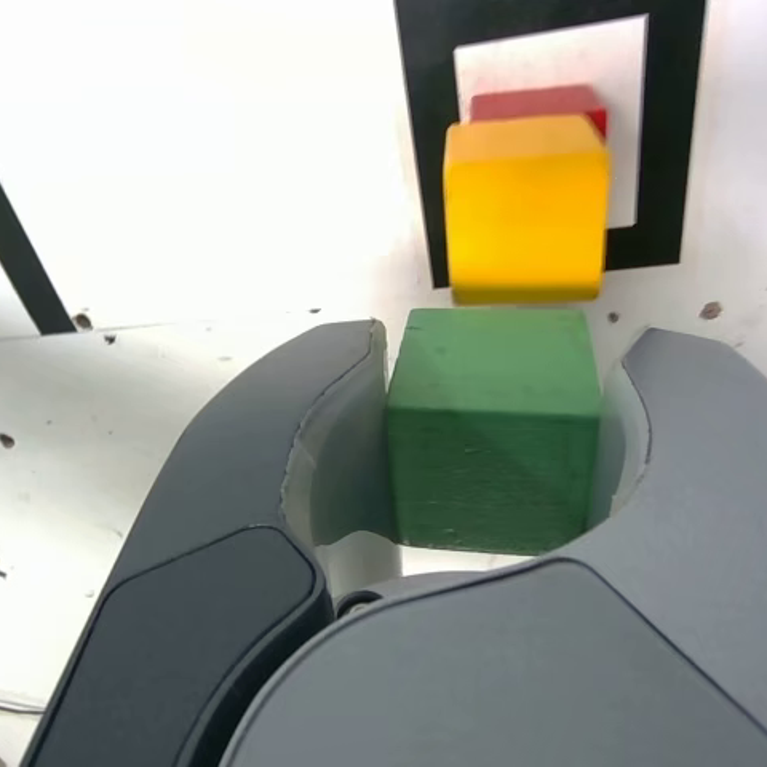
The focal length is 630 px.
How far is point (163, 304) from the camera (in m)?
0.28
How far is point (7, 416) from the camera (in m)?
0.33
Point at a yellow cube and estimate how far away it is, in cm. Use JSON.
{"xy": [528, 210], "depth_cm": 15.2}
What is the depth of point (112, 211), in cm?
25.5
